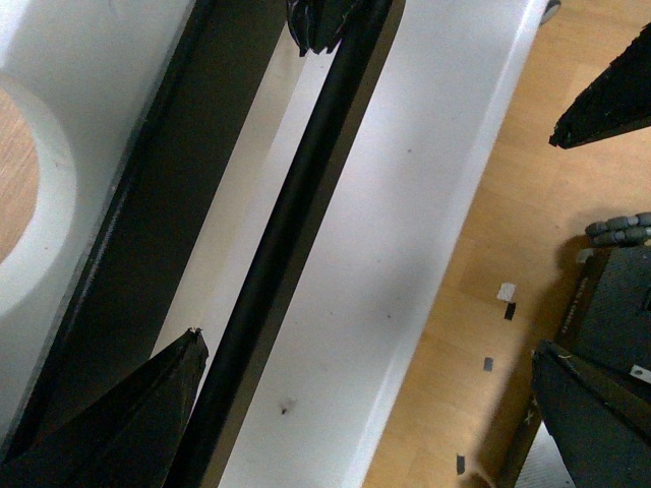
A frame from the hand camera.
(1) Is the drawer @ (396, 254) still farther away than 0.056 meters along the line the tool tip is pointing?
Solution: Yes.
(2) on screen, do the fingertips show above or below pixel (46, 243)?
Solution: Below.
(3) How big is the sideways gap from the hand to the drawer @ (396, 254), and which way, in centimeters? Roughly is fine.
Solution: 3 centimeters right.
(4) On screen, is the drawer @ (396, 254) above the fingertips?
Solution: Yes.
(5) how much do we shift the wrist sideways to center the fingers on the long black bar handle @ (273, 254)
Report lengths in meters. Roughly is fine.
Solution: 0.02 meters left.
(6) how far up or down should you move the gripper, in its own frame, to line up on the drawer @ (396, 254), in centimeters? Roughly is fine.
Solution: 6 centimeters down.
